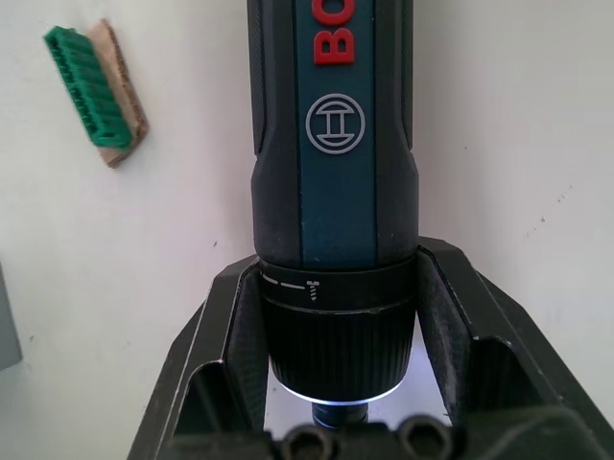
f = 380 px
### How far is it from the surface at (394, 66) over to the surface at (408, 340)?
They're about 6.2 cm apart.

### Could you check if the surface at (192, 329) is closer to the camera than 10 cm?
Yes.

### Order the surface at (285, 129) and the surface at (77, 64) by distance to the camera: which is closest?
The surface at (285, 129).

### How far does the surface at (317, 25) lie from the point of view of this shot?
It's roughly 7.1 cm from the lens.

### Please report the distance between the lens and the surface at (408, 340).
The depth is 9.1 cm.

### How far is the surface at (554, 292) from me, looking through this camera?
Depth: 11.7 cm.

### please estimate depth for the surface at (394, 66)
7.3 cm, roughly.

